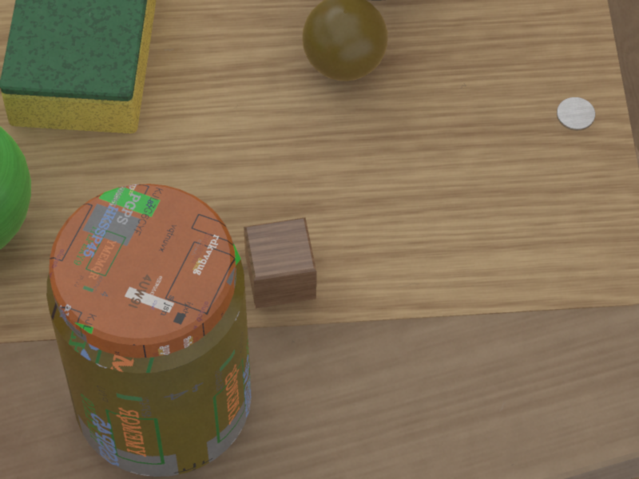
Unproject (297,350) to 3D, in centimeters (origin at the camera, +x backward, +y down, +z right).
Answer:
(-87.5, 5.2, -1.0)

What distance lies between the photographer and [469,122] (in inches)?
36.99

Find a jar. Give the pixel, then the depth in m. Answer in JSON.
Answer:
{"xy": [152, 328], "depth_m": 0.734}

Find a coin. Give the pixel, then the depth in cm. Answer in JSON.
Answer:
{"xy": [576, 113], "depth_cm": 94.0}

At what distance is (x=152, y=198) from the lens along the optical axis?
76.4 cm

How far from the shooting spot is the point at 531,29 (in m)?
0.969

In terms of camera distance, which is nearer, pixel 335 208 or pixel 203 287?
pixel 203 287

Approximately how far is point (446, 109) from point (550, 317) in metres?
0.125

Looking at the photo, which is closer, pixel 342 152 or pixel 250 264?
pixel 250 264

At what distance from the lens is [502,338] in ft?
2.885

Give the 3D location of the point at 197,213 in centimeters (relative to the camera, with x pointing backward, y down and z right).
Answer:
(-76.1, -1.0, -4.9)

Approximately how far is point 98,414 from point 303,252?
0.429ft

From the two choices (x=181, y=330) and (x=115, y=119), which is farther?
(x=115, y=119)

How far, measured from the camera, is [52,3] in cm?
93.2

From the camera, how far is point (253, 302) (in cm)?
88.7

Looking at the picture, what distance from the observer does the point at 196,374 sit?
0.762 metres

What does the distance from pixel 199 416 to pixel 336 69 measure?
21.5 cm

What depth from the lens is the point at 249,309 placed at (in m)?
0.885

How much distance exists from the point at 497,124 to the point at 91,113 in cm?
20.1
